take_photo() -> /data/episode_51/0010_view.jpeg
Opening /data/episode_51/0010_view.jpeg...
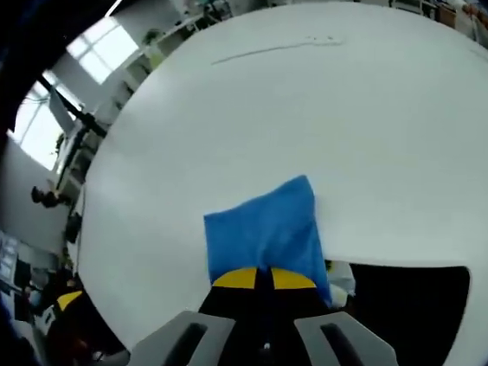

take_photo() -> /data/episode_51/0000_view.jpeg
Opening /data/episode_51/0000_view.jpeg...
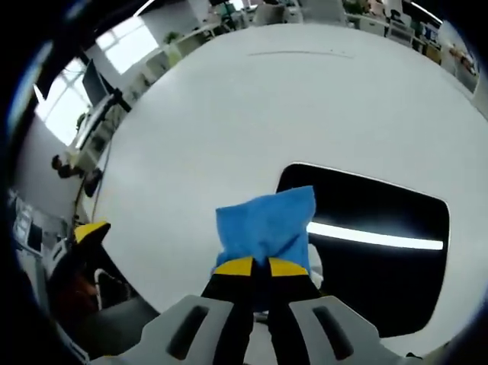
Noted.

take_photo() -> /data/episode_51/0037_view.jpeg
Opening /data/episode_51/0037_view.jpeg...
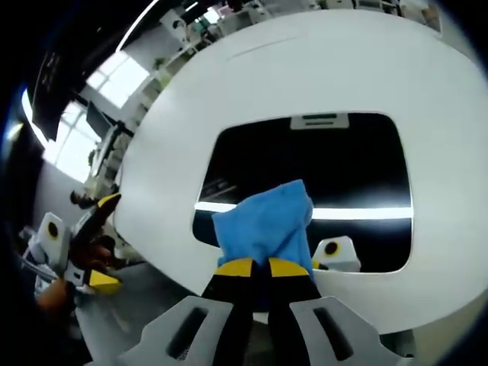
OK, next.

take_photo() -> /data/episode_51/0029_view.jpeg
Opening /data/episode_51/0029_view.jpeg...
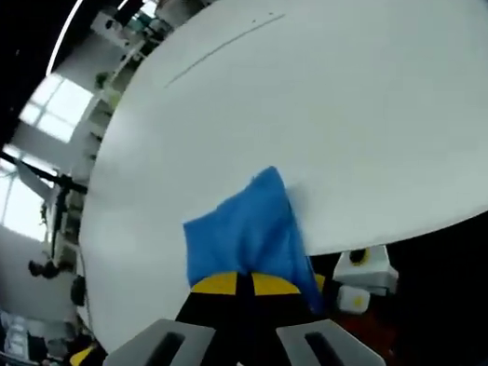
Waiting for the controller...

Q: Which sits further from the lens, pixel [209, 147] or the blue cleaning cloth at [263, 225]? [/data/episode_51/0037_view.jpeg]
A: Pixel [209, 147], by depth.
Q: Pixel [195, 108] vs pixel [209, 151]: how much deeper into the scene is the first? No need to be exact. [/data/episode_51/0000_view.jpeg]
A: Just about 6 cm.
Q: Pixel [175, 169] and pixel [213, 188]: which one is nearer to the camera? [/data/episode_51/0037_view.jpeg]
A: pixel [213, 188]
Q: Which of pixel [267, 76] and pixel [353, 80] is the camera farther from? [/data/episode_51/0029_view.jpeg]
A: The more distant is pixel [267, 76].
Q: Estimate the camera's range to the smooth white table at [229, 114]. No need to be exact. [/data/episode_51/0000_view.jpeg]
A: Estimated at 23 cm.
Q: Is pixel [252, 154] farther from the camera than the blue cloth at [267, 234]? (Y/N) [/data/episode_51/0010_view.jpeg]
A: Y
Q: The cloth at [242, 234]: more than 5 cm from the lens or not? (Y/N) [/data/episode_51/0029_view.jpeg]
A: Y
